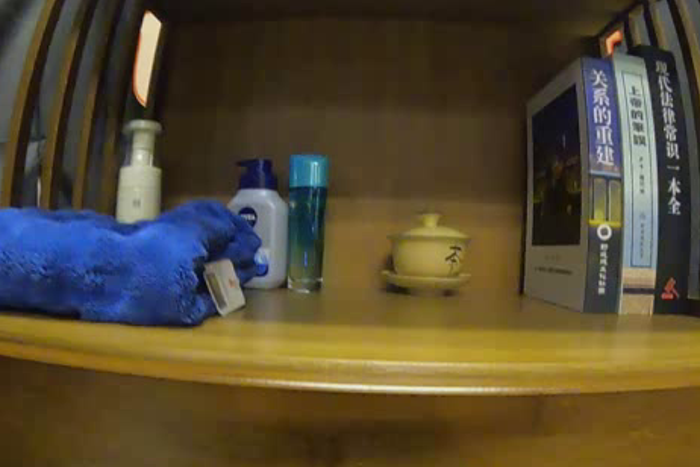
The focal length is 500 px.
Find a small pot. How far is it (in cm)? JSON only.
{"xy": [429, 250], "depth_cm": 45.9}
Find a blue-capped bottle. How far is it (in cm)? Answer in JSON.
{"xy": [308, 164], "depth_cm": 45.6}
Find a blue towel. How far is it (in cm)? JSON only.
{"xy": [85, 266], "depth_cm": 22.8}
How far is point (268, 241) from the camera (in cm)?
47.0
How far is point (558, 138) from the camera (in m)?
0.421
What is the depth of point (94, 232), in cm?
24.0
